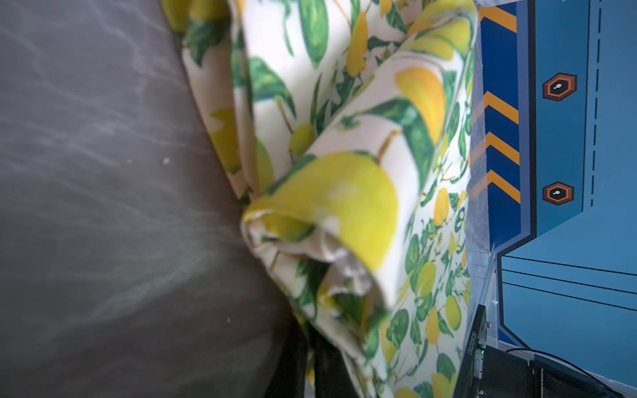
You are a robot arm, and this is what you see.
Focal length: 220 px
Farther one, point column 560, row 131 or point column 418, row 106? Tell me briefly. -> Point column 560, row 131 is further away.
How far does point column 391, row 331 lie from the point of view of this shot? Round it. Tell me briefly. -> Around 0.12 m.
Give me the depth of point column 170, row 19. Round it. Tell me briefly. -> That's 0.06 m.
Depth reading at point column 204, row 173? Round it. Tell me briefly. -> The camera is 0.07 m from point column 204, row 173.
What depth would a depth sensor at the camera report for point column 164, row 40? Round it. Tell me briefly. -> Approximately 0.06 m.
